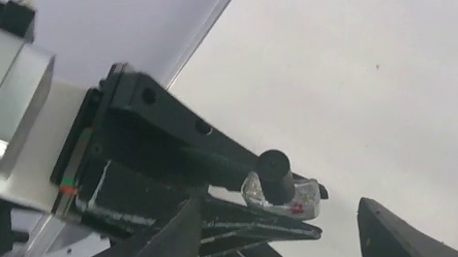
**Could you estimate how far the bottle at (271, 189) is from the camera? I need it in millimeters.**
about 183 millimeters

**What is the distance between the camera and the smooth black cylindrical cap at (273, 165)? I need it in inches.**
about 7 inches

